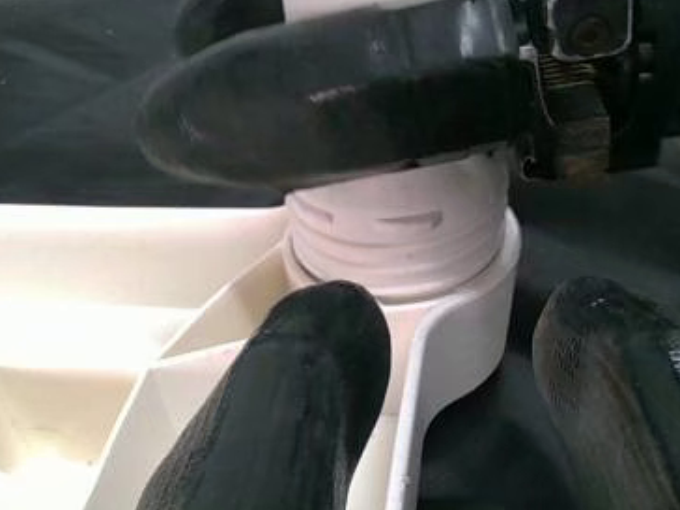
Input: Estimate depth: the point at (481, 70). Answer in m. Reply in plain English.
Output: The camera's distance to the point at (481, 70) comes out to 0.112 metres.
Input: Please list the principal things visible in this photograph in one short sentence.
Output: The photograph shows black gripper fingers, a white ridged cylindrical part, a white moulded piece with a rounded socket, and a dark background surface.
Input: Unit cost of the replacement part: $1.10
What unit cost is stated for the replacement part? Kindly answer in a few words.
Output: $1.10 per unit
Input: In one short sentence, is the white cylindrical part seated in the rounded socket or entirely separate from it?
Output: The cylindrical part is seated in the rounded socket.
Input: Judging by depth only, is the point at (212, 443) nearer to the viewer than the point at (486, 200)? True or false?
Output: True.
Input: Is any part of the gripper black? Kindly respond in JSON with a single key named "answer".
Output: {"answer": "yes"}
